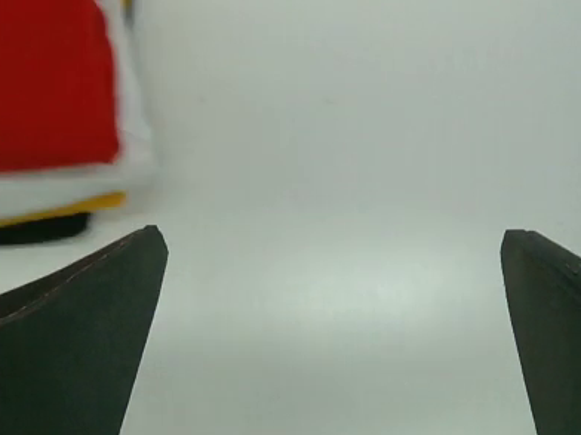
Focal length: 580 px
Q: the point at column 500, row 289 further than 400 millimetres from cam
A: No
B: Yes
A: B
Q: the point at column 279, row 157 further than 730 millimetres from cam
A: Yes
B: No
A: B
Q: the point at column 472, row 166 further than 1000 millimetres from cam
A: No
B: Yes
A: A
Q: the point at column 543, row 317 further than 50 millimetres from cam
A: No
B: Yes
A: B
Q: the point at column 174, row 426 further than 200 millimetres from cam
A: Yes
B: No
A: A
Q: the point at column 452, row 206 further than 1100 millimetres from cam
A: No
B: Yes
A: A
Q: what depth is the point at column 461, row 261 at
A: 229 millimetres
B: 1055 millimetres
C: 107 millimetres
D: 491 millimetres
A: D
Q: Now find how far the point at column 174, row 426 is from the point at column 461, row 261.
A: 259 millimetres
B: 171 millimetres
A: A
